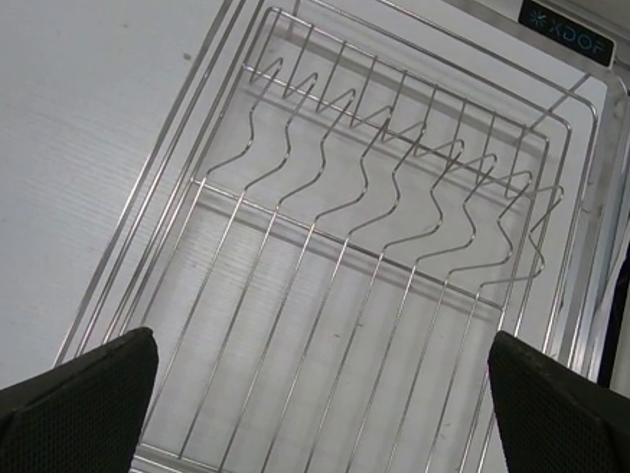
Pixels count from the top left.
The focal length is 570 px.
(1) distance from camera to the spot at pixel (114, 54)? Use centimetres. Roughly is fine.
Solution: 48
(2) Which of these two is further from the camera: the spot at pixel (436, 133), the spot at pixel (61, 443)?
Solution: spot at pixel (436, 133)
(3) is the spot at pixel (447, 235) nearer to camera compared to the spot at pixel (30, 303)
Answer yes or no.
Solution: no
(4) Give the depth of the spot at pixel (206, 162) relative to the camera. Use centimetres. Roughly is fine.
Solution: 47
(5) Would you say the spot at pixel (470, 394) lies more than 20 cm from where the camera is? Answer yes or no.
Solution: yes
